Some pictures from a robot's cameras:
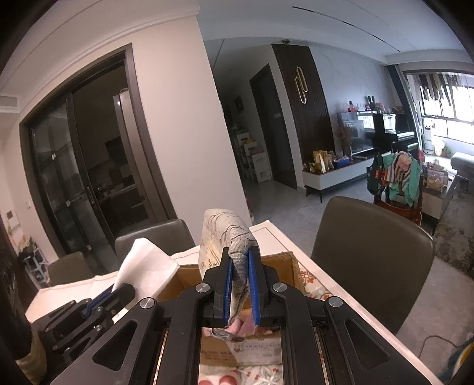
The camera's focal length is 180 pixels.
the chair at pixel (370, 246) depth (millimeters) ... 337
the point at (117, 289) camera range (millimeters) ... 128
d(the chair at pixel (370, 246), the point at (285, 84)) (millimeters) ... 2396
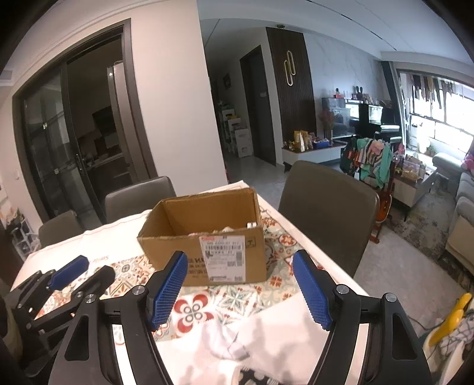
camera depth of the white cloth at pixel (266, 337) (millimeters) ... 245
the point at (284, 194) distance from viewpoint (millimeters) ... 636
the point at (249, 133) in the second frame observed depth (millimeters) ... 3488
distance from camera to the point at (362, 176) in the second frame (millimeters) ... 1123
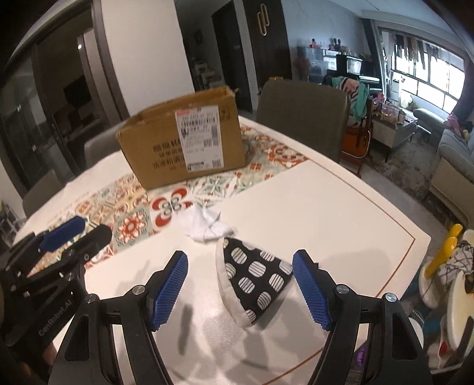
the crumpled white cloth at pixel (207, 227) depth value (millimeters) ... 257
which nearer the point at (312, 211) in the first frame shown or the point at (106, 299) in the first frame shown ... point at (106, 299) in the first frame shown
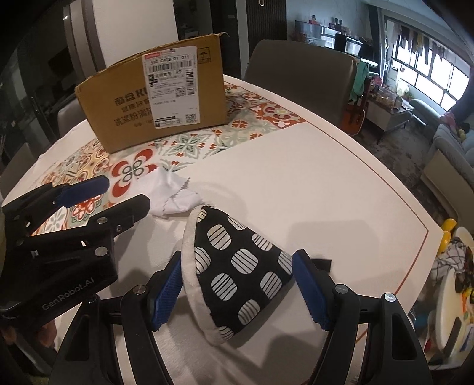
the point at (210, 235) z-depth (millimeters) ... 113
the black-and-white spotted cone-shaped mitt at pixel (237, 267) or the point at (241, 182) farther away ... point at (241, 182)
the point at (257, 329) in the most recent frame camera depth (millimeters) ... 115
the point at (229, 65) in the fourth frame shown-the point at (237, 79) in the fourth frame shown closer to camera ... point at (237, 79) in the fourth frame shown
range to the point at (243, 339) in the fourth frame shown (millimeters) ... 111
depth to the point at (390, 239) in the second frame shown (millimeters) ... 1143
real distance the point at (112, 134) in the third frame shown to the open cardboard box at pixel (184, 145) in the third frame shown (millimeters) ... 593
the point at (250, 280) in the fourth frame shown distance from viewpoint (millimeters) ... 107
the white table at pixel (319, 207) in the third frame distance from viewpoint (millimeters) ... 262
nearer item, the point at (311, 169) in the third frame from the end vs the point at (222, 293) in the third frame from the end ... point at (222, 293) in the third frame from the end
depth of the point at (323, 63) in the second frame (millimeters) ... 2090
